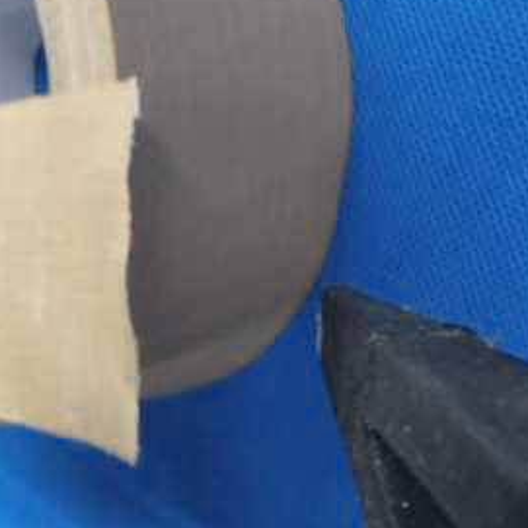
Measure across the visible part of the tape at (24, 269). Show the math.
True span ≈ 4.6 cm
Edge pixels: (8, 104), (8, 421)
Span in the image = 421 − 104 = 317 px
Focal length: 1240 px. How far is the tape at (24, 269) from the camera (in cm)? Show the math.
Distance = focal length × true span / span in the image = 1240 × 4.6 / 317 = 18.0 cm
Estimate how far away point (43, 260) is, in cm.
17.2
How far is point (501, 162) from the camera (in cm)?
17.3
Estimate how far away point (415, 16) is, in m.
0.18
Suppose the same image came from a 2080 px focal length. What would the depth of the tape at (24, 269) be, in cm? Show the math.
Distance = focal length × true span / span in the image = 2080 × 4.6 / 317 = 30.2 cm
